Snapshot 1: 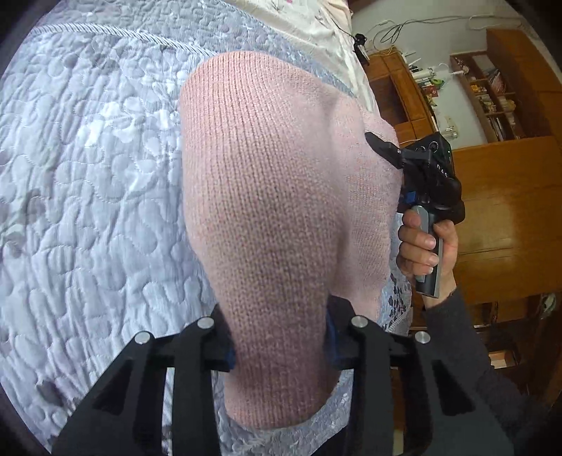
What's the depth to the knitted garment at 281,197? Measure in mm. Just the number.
97
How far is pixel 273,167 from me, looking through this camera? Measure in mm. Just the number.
99
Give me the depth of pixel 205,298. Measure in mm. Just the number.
145
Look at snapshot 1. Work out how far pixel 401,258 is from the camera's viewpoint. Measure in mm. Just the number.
258
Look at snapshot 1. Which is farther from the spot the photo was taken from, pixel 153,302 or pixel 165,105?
pixel 165,105
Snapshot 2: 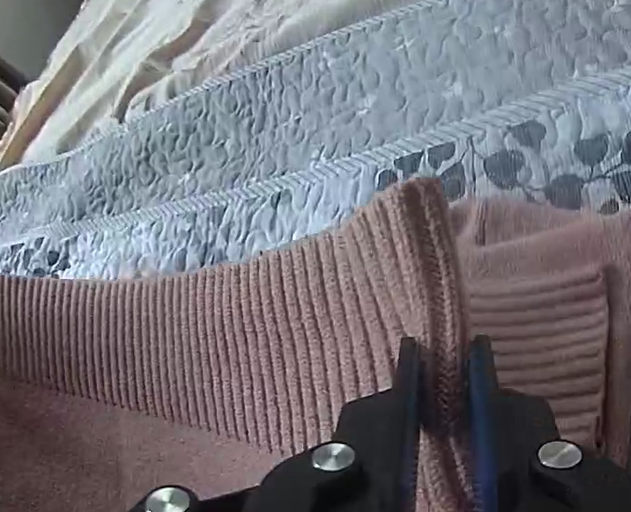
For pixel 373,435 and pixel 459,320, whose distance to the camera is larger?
pixel 459,320
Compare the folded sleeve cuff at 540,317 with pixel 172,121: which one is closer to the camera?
folded sleeve cuff at 540,317
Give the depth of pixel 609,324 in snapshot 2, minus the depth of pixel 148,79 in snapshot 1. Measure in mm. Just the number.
80
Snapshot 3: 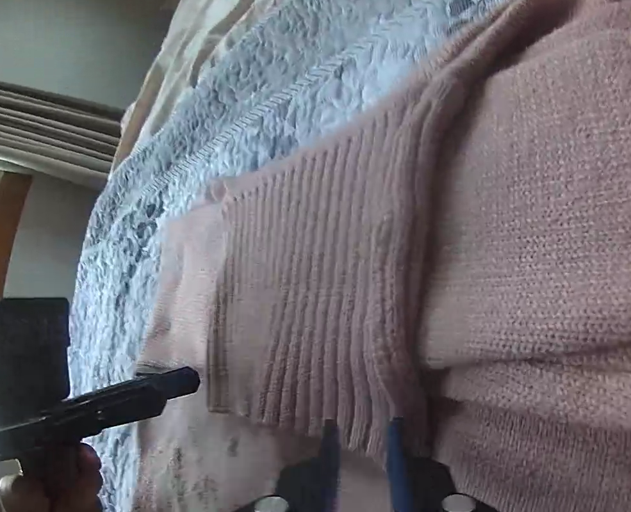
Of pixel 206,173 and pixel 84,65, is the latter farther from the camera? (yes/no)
yes
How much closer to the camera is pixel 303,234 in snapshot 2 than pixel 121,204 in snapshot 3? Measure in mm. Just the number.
306
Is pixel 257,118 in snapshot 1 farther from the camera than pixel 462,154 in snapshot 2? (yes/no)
no
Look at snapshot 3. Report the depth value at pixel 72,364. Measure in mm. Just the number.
720
